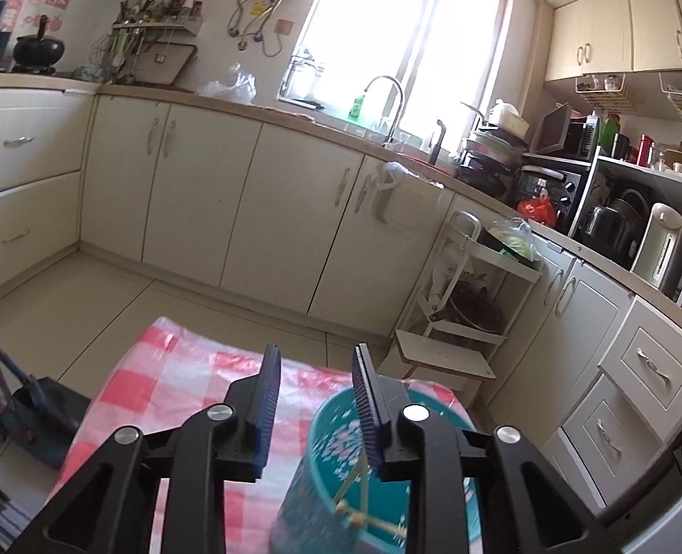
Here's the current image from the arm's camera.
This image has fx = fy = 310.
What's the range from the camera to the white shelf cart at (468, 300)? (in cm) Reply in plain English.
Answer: The camera is separated from the white shelf cart at (468, 300) by 113.1cm.
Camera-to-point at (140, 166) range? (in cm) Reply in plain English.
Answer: From where the picture was taken, the point at (140, 166) is about 96.7cm away.
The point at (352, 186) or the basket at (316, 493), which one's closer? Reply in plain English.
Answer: Looking at the basket at (316, 493) and the point at (352, 186), what sits nearer the lens is the basket at (316, 493).
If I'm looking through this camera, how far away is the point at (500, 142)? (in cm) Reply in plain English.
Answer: From the viewpoint of this photo, the point at (500, 142) is 124.5cm away.
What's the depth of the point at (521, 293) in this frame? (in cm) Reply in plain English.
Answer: The image puts the point at (521, 293) at a depth of 108.0cm.
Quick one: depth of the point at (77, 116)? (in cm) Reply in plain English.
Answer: The depth at the point at (77, 116) is 75.6cm.
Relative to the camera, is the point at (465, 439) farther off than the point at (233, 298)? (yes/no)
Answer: no
